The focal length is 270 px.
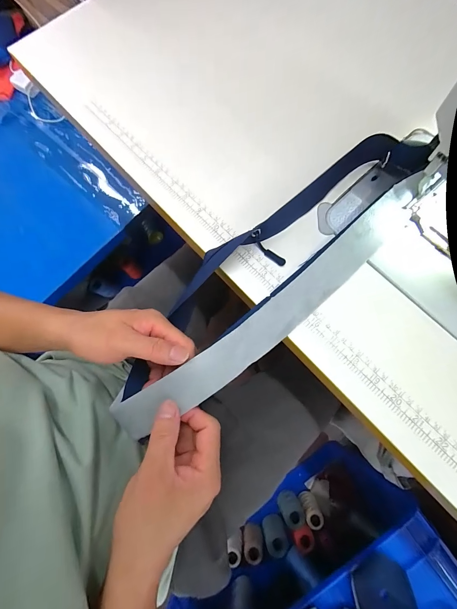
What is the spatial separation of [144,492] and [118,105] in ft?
2.526

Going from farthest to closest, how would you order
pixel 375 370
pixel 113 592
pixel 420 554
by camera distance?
pixel 420 554, pixel 375 370, pixel 113 592

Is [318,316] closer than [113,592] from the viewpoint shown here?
No

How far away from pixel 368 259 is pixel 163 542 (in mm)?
316

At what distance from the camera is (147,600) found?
0.201m

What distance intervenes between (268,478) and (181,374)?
0.784 ft

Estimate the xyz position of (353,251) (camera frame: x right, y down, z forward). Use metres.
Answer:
(0.135, -0.058, 0.290)

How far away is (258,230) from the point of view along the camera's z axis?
0.928 ft

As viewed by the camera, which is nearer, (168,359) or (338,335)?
(168,359)

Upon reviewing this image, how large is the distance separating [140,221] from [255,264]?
2.989 ft

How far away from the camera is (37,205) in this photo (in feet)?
2.155

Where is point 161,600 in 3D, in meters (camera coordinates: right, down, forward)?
(-0.082, 0.362, 0.328)

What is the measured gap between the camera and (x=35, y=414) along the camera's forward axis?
23.6 centimetres

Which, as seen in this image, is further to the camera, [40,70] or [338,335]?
[40,70]

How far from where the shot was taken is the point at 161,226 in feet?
3.528

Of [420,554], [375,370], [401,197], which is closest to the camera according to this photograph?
[375,370]

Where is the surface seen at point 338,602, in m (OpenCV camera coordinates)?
(0.176, 0.477, 0.430)

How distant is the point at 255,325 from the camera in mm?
270

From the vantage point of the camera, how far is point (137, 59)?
551 millimetres

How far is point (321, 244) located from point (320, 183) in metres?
0.064

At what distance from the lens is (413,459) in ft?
0.798

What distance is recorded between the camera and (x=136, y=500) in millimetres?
203

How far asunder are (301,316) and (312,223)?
4.39 inches
